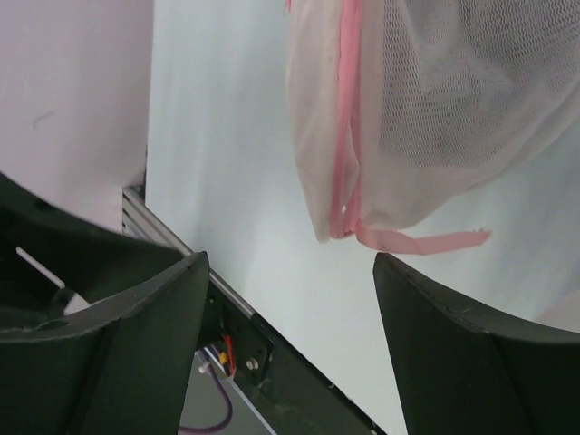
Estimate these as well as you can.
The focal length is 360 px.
Prompt: How much larger is the depth of pixel [380, 376] than that of pixel [499, 416]? Answer in a sentence.
Response: The gap is 240 mm.

Prompt: Where along the depth axis is pixel [54, 90], counting from the camera? Answer in a sentence.
Response: I'd say 493 mm.

Prompt: How far does pixel [476, 234] lie from the point of view of this shot? Answer in a sentence.
Response: It's roughly 230 mm from the lens.

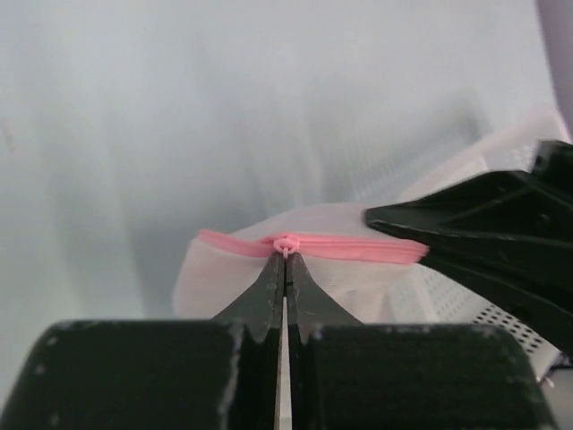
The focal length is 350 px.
Prompt: Where along the depth axis is pixel [183, 89], counting from the camera? Answer in a sentence.
Response: I'd say 318 mm.

Prompt: How far does pixel [249, 302] lie from the point of view of this shot? Answer in a sentence.
Response: It's roughly 91 mm from the lens.

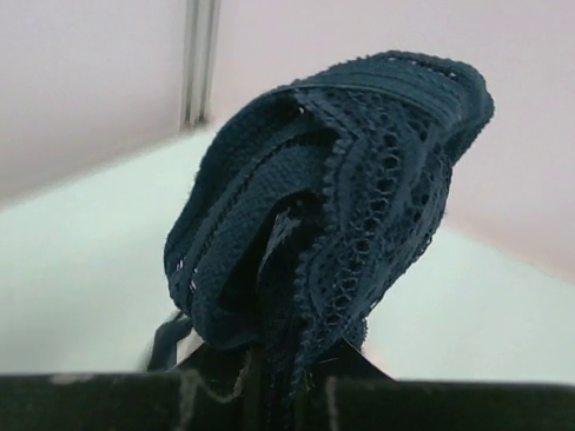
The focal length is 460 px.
Prompt: Where along the depth axis is pixel [355, 11], counting from the camera? Answer in a sentence.
Response: I'd say 525 mm.

Prompt: How far does pixel [223, 15] lie from the point of view of this shot? Answer in a sentence.
Response: It's roughly 619 mm from the lens.

